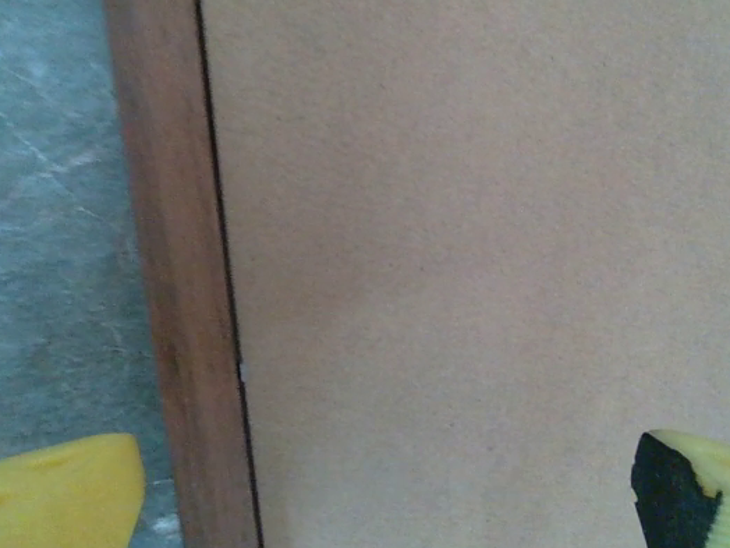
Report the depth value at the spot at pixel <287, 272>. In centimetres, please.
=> 12.6
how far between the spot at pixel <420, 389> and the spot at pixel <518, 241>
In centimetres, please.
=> 4.6
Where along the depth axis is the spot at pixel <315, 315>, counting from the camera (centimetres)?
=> 13.0
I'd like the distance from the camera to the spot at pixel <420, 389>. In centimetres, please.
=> 14.3
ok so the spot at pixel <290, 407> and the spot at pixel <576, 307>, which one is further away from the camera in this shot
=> spot at pixel <576, 307>
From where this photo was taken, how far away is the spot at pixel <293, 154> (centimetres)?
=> 12.1
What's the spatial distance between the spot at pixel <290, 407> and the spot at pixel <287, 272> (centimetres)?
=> 3.3
